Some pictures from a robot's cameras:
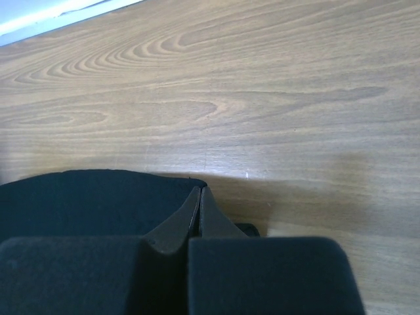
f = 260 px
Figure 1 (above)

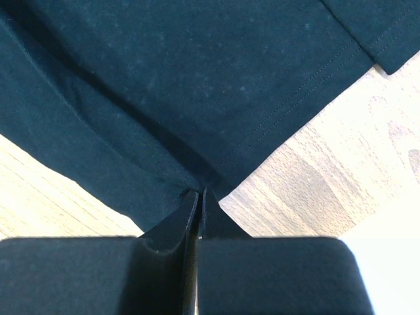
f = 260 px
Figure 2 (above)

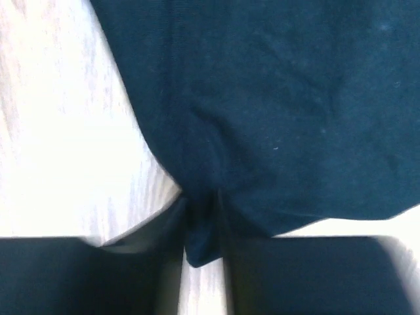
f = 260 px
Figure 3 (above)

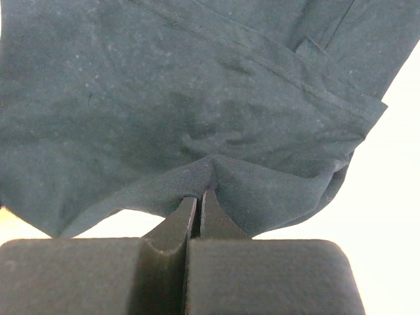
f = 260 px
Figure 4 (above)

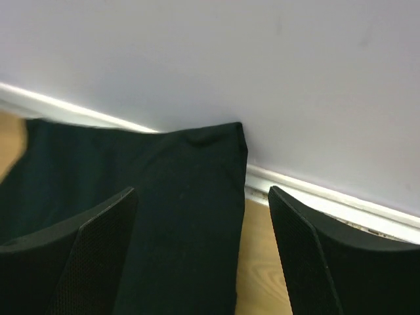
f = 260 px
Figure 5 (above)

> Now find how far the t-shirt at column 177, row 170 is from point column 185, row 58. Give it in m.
0.117 m
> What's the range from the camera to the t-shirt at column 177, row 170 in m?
0.278 m
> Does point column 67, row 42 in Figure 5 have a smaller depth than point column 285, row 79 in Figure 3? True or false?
False
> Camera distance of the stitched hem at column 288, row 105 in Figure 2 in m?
0.168 m
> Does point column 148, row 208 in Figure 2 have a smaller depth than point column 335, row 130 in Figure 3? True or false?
False
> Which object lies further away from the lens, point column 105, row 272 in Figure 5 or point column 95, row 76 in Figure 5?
Point column 95, row 76 in Figure 5
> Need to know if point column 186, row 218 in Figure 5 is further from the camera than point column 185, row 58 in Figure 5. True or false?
True
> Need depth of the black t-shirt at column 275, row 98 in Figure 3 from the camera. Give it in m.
0.140 m
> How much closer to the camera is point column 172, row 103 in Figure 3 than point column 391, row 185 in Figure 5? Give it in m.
0.087 m
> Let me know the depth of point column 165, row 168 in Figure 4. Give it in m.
0.236 m
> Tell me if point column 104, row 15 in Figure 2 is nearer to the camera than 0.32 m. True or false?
True
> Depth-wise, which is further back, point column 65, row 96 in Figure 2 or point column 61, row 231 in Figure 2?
Point column 61, row 231 in Figure 2
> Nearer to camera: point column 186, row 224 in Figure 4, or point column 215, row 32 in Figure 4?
Point column 186, row 224 in Figure 4
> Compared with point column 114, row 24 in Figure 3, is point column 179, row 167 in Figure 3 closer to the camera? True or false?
False
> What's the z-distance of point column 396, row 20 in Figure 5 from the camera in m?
0.127 m
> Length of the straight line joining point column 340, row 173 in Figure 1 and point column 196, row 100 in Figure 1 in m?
0.147 m
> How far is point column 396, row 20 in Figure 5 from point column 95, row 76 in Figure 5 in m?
0.286 m
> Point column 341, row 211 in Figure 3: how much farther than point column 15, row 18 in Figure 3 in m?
0.054 m
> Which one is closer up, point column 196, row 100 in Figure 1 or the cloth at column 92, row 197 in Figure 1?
Point column 196, row 100 in Figure 1
